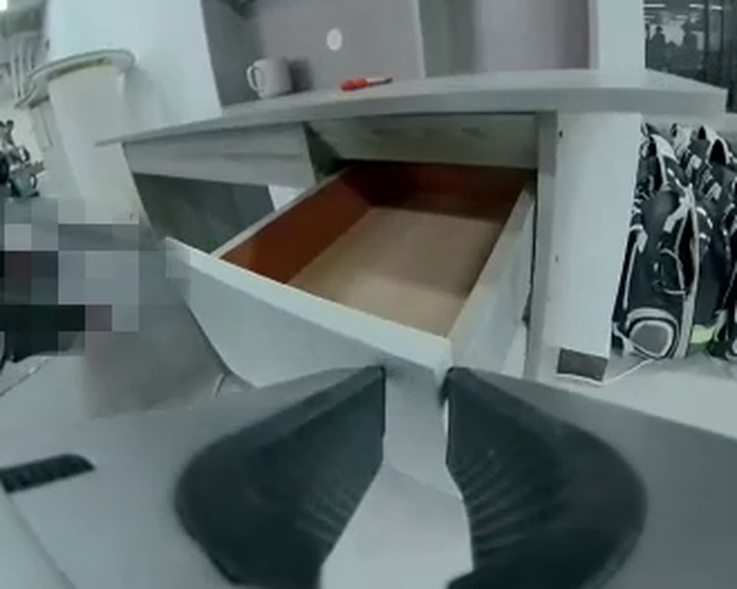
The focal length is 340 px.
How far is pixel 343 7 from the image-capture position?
55.7 cm

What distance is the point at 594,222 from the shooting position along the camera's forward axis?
1.731 feet

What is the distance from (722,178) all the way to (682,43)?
7.416 ft

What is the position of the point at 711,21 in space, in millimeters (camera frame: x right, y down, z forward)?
(2627, -1949, 1211)

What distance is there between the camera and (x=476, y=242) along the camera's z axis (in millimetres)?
258

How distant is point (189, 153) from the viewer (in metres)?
0.434

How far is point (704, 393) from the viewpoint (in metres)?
0.596

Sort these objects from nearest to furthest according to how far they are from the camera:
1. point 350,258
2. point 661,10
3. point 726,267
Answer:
point 350,258
point 726,267
point 661,10

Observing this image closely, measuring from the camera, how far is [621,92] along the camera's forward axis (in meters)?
0.099

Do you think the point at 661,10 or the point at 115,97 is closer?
the point at 115,97

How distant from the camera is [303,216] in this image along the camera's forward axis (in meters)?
0.264

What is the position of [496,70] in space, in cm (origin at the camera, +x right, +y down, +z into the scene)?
(21.4, -37.8, 46.3)

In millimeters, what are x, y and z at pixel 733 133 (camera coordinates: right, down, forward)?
(2856, -1086, 1519)

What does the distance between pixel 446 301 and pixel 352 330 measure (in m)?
0.115

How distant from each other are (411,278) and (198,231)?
2.473 ft

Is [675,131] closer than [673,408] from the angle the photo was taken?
No

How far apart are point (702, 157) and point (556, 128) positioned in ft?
4.395

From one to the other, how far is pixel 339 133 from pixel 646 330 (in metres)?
0.811

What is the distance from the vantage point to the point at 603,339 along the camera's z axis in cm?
67.0

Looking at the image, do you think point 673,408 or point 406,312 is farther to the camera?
point 673,408

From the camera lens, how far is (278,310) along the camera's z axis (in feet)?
0.467

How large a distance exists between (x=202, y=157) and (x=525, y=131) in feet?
1.343

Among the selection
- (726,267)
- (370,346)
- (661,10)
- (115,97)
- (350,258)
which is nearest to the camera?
(370,346)
